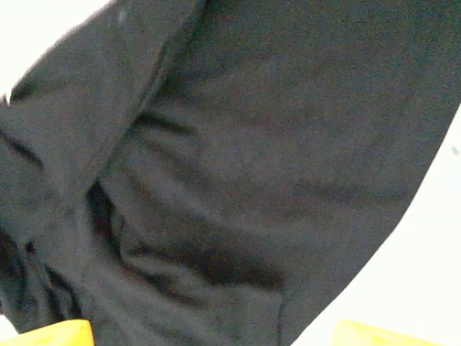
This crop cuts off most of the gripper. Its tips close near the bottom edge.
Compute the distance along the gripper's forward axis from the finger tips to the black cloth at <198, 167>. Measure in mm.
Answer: 168 millimetres
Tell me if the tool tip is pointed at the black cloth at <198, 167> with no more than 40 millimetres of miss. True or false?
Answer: true
